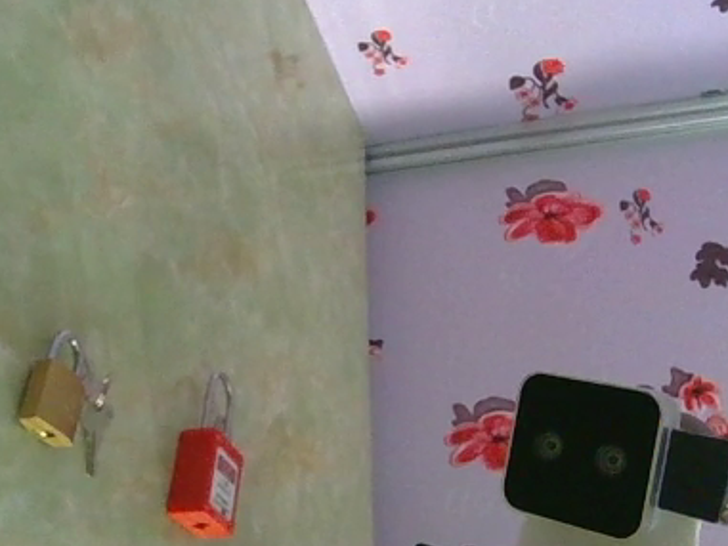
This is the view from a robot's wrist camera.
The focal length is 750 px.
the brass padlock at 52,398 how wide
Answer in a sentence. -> Measured across, the brass padlock at 52,398 comes to 2.2 centimeters.
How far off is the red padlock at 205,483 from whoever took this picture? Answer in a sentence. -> In this image, the depth of the red padlock at 205,483 is roughly 36.7 centimeters.
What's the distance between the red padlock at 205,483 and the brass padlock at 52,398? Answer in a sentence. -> The red padlock at 205,483 and the brass padlock at 52,398 sit about 11.3 centimeters from each other.
